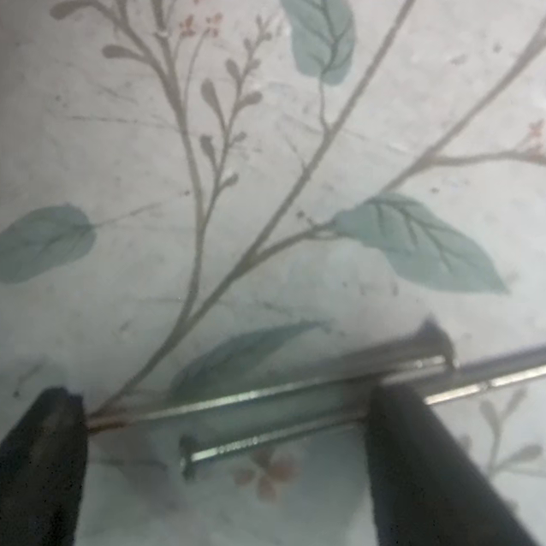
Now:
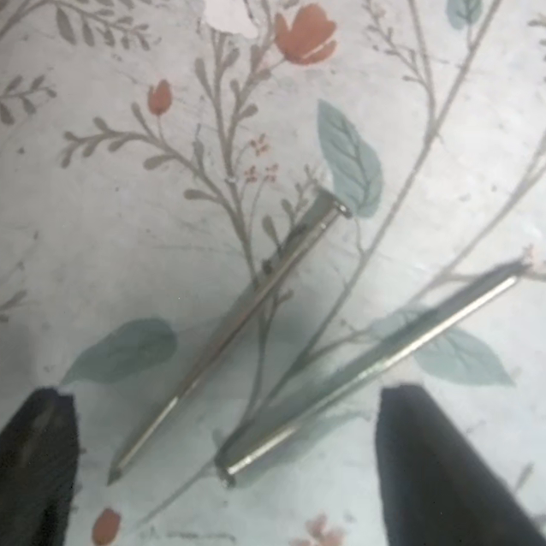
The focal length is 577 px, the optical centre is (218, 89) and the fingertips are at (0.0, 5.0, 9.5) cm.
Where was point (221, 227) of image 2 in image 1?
[149, 94]
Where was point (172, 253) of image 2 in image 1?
[88, 126]
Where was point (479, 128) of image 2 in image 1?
out of view
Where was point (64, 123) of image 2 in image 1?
out of view
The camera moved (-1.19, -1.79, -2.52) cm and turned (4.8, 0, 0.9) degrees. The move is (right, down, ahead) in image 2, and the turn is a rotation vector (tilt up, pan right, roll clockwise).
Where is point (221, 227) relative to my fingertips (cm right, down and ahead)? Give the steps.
In image 1: (149, 94)
Lens distortion: small, but non-square pixels can throw off triangulation
Estimated depth ≈ 11.9 cm
Right of the camera ≈ 0.1 cm
Down from the camera ≈ 2.7 cm
Offset = (right, down, depth) - fingertips = (0.1, 2.7, 11.9) - (0.0, 5.0, 9.5) = (0.1, -2.3, 2.4) cm
Between the fingers? no
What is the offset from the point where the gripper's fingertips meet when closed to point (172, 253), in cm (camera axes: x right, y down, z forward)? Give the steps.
In image 1: (88, 126)
Lens distortion: small
With the camera's turn undone = (88, 126) rotated by (-4.8, 0, -0.9) degrees = (88, 177)
Shift in x = 88 - 172 = -84 px
Pixels from centre = 88 - 218 = -130 px
Depth = (focal length · move right - pixels from centre · move ahead) / shift = (577 · (-1.19) - (-130) · (-2.52)) / (-84) = (-686.63 - 327.6) / (-84) = -1014.23 / (-84) = 12.1 cm
Right of the camera ≈ -1.0 cm
Down from the camera ≈ 3.2 cm
Offset = (right, down, depth) - fingertips = (-1.0, 3.2, 12.1) - (0.0, 5.0, 9.5) = (-1.0, -1.8, 2.6) cm
Between the fingers? no
